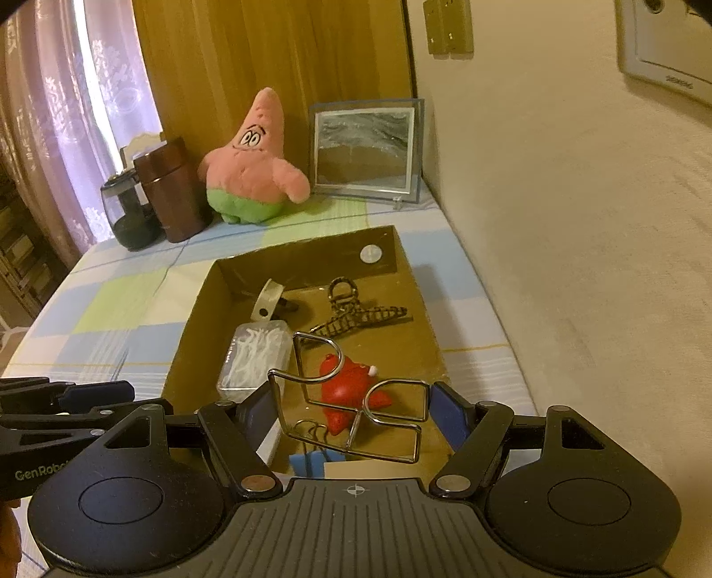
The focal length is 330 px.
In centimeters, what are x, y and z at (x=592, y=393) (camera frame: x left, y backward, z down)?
(-14.6, -16.2, 5.3)

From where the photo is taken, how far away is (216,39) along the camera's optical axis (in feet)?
1.380

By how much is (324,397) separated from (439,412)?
0.482 ft

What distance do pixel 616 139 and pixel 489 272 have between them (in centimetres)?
24.0

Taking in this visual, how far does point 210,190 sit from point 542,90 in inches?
20.96

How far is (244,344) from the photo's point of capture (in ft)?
1.012

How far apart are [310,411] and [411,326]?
130mm

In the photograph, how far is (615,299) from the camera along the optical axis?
5.38 inches

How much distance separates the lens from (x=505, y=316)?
12.12 inches

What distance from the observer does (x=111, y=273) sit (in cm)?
54.7

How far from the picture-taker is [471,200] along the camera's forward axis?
36.4 centimetres

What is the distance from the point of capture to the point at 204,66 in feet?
1.491

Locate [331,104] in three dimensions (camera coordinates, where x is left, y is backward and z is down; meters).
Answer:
(0.041, -0.510, -0.358)

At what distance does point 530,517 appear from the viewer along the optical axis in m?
0.044

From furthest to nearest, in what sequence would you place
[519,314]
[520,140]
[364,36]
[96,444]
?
[364,36]
[519,314]
[520,140]
[96,444]

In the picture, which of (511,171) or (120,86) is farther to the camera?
(120,86)

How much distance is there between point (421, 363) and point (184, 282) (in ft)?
1.238

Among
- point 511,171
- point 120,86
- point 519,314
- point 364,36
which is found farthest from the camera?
point 120,86

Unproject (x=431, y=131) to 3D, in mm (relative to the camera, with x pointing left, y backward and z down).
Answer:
(-127, -483, -288)

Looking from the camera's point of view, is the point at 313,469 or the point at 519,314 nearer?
the point at 313,469

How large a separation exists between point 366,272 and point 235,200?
282mm

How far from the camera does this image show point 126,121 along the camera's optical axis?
1.143 meters

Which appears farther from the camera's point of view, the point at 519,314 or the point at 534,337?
the point at 519,314
